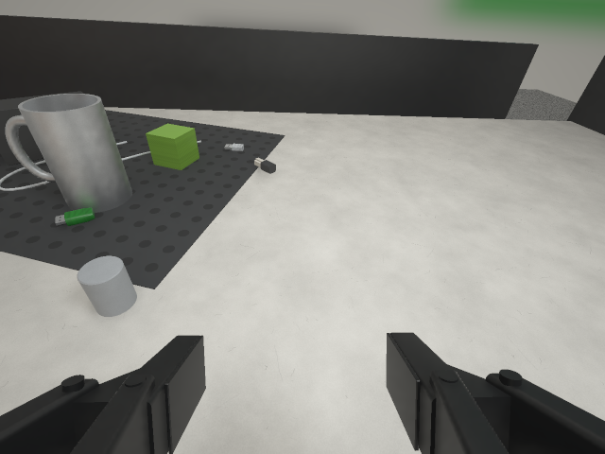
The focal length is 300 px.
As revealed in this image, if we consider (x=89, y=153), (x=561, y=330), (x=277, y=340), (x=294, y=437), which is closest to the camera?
(x=294, y=437)

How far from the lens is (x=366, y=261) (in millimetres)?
298

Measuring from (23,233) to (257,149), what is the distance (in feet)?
1.042

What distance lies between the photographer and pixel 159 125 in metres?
0.569

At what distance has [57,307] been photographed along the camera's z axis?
0.779 ft

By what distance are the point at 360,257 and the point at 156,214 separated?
0.234m

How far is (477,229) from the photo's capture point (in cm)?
35.2

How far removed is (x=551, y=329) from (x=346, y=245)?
0.185 m

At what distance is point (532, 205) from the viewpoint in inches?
15.81

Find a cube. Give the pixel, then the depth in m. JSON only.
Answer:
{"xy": [173, 146], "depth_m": 0.408}

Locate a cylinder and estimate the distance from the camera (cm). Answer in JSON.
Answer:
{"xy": [108, 286], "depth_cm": 21.6}

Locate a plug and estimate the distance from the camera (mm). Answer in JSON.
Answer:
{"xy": [76, 217], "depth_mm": 314}

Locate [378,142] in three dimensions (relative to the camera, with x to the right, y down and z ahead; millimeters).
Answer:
(143, -159, 559)

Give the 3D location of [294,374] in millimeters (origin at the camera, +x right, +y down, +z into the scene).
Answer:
(-6, 101, 205)

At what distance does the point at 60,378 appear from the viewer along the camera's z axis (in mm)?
195

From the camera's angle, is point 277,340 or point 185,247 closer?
point 277,340

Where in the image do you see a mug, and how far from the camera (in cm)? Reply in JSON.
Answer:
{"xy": [73, 149], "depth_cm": 29.4}

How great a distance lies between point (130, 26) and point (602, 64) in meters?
1.120

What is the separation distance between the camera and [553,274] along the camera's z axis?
29.7 centimetres

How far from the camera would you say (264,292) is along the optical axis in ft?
0.853

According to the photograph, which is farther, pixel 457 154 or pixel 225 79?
pixel 225 79
